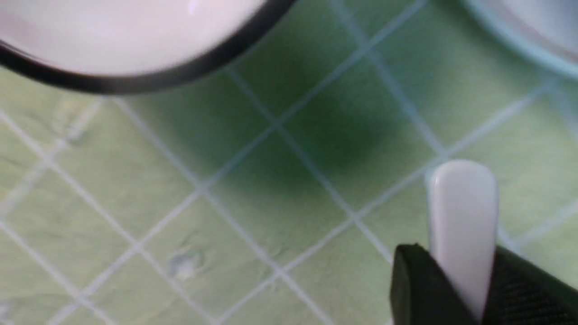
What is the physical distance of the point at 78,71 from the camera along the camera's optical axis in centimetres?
9.8

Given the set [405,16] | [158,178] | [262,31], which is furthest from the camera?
[158,178]

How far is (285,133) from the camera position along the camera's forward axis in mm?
154

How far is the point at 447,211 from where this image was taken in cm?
9.7

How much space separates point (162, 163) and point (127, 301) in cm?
7.2

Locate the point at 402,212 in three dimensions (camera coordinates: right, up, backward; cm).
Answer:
(4.1, -1.7, -16.1)

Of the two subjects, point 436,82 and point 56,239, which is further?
point 56,239

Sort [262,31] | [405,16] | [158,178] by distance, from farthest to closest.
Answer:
[158,178] > [405,16] > [262,31]

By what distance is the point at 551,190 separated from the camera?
0.153 m

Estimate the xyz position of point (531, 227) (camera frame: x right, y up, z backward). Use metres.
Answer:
(0.090, -0.022, -0.159)

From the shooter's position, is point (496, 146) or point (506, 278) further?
point (496, 146)

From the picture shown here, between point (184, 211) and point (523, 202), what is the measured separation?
5.23 inches

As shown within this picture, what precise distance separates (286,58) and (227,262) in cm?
8.9

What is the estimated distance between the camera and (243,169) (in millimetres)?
160

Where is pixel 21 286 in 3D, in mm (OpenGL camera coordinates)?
(-128, -54, -190)

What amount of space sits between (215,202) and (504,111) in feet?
0.371

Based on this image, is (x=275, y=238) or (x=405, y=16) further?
(x=275, y=238)

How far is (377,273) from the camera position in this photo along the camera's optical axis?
0.172 meters

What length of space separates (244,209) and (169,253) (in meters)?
0.041

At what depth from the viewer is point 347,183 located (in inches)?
6.25

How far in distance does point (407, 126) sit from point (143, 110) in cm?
9.8

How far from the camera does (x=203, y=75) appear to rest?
0.315 feet

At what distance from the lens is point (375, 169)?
15.6 cm
